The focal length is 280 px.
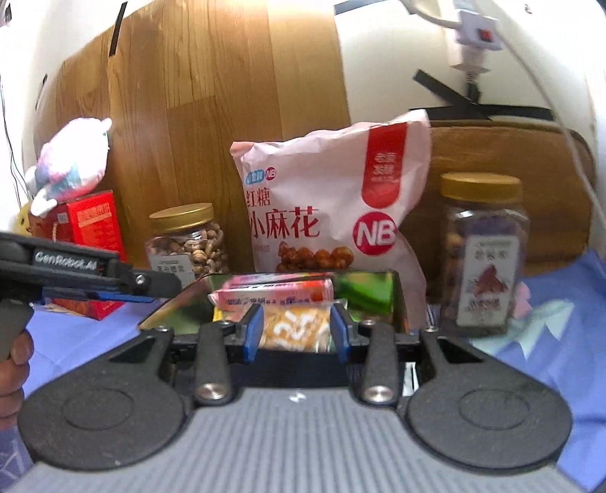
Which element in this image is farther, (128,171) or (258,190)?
(128,171)

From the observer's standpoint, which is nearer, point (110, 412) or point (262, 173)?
point (110, 412)

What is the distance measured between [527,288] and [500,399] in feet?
1.12

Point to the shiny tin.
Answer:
(398, 303)

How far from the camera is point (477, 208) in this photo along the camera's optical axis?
0.22 metres

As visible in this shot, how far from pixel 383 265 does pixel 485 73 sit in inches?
11.20

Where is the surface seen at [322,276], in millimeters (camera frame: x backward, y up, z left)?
(-275, -31, -25)

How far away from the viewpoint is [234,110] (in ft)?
1.14

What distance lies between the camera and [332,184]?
0.29m

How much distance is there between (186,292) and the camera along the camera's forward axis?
0.27m

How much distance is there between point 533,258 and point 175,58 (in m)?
0.60

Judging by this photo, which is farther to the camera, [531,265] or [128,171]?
[128,171]

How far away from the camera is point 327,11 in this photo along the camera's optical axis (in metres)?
0.27

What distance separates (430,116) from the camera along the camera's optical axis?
288 mm

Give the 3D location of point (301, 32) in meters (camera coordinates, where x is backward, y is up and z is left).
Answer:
(-0.290, 0.274, -0.005)

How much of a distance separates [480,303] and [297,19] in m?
0.40

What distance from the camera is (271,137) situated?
350 mm

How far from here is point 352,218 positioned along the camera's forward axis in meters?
0.28
